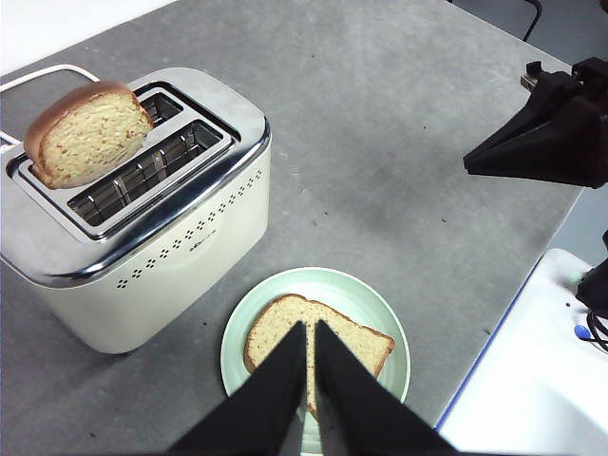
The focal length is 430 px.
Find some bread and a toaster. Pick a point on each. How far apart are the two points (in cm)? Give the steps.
Bread: at (98, 125), depth ≈ 36.8 cm
Toaster: at (119, 251), depth ≈ 32.8 cm
Difference across the image ≈ 11.0 cm
Depth difference = 36.8 - 32.8 = 4.0 cm
Total distance = √(difference across the image² + depth difference²) = √(11.0² + 4.0²) = 11.7 cm
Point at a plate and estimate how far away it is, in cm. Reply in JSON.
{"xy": [336, 289], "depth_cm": 52.9}
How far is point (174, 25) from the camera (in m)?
0.808
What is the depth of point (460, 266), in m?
0.572
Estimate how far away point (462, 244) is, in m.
0.593
